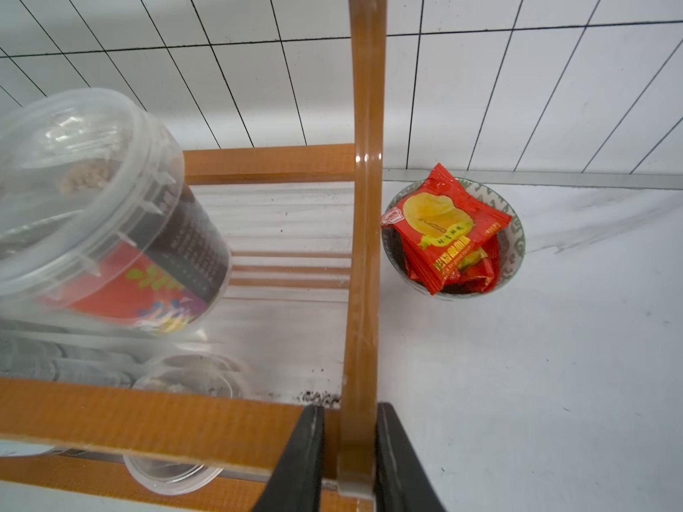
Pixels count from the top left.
| pixel 176,56 depth value | 0.326 m |
| real distance pixel 303,490 to pixel 660,407 | 0.299 m |
| pixel 592,361 z-depth | 0.233 m |
| distance between pixel 300,464 and pixel 592,361 | 0.277 m |
